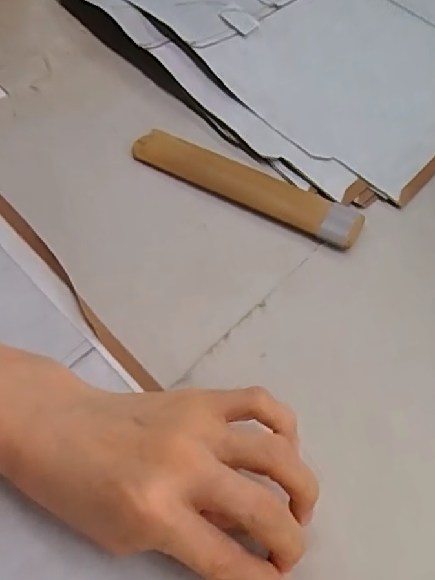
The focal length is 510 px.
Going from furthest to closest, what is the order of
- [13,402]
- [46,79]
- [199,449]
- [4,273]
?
1. [46,79]
2. [4,273]
3. [13,402]
4. [199,449]

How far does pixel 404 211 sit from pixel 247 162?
11.8 centimetres

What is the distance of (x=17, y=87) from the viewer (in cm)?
41.8

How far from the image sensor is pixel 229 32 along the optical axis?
0.412 metres

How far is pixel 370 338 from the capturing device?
0.303 meters

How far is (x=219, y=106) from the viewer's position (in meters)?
0.394

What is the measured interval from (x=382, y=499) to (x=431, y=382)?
0.071m

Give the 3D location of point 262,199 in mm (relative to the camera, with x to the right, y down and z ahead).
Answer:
(33, -64, 355)

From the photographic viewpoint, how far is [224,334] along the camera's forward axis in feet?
1.018

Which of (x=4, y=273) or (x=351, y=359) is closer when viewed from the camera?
(x=351, y=359)

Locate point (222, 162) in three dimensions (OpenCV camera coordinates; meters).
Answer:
(0.005, -0.093, 0.373)

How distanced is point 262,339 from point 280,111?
178mm

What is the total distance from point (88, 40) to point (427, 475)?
416 millimetres

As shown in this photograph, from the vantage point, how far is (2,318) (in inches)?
12.89

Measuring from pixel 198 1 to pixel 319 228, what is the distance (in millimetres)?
236

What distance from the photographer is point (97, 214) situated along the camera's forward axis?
0.362 metres

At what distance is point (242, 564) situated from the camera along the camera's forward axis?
0.226m

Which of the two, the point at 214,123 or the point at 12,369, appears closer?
the point at 12,369

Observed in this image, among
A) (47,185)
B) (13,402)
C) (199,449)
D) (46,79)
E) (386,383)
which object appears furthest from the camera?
(46,79)

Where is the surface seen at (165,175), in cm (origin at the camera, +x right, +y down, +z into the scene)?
(-3.5, -8.2, 37.2)

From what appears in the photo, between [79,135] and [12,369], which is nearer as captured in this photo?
[12,369]

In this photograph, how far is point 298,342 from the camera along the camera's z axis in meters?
0.305

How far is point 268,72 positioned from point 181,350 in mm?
232
